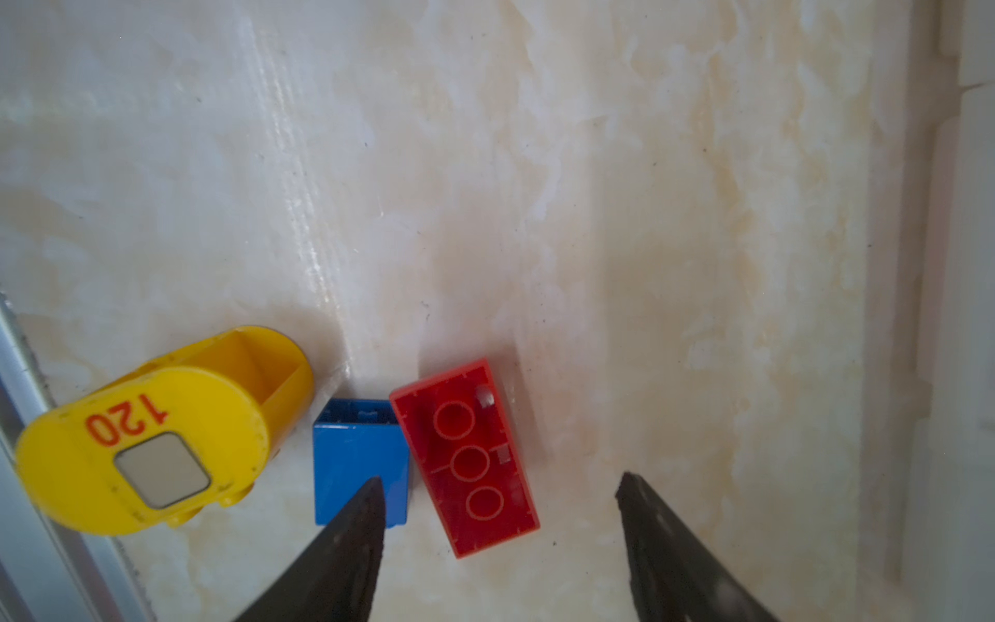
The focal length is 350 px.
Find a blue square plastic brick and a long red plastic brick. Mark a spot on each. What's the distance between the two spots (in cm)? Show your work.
Blue square plastic brick: at (360, 446), depth ≈ 11.8 cm
Long red plastic brick: at (451, 409), depth ≈ 11.6 cm
Gap in the image plane ≈ 3.3 cm
Depth gap = 11.8 - 11.6 = 0.2 cm
Straight-line distance = sqrt(gap in the image plane^2 + depth gap^2) = sqrt(3.3^2 + 0.2^2) = 3.3 cm
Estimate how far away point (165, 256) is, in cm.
11.2
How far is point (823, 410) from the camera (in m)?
0.156
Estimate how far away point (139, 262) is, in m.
0.111
